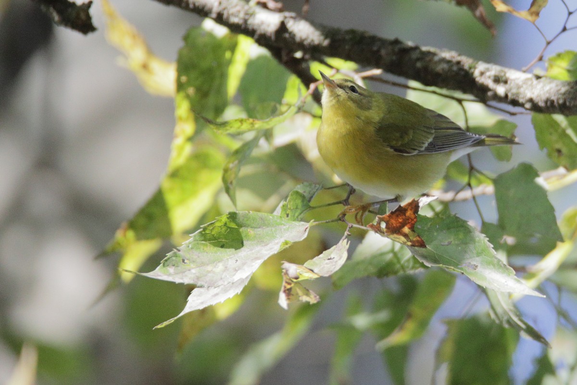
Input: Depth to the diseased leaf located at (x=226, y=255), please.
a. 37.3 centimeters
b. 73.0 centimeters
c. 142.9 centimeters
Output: a. 37.3 centimeters
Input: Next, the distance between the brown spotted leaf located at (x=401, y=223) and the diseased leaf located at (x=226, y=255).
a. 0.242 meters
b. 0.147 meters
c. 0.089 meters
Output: c. 0.089 meters
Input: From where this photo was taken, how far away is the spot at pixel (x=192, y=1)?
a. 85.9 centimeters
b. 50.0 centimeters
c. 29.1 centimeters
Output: b. 50.0 centimeters
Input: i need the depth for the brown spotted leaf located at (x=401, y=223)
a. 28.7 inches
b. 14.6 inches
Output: b. 14.6 inches
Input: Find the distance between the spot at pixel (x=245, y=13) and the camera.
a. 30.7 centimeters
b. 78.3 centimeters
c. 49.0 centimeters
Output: c. 49.0 centimeters
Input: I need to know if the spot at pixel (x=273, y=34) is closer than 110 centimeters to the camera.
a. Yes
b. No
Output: a. Yes
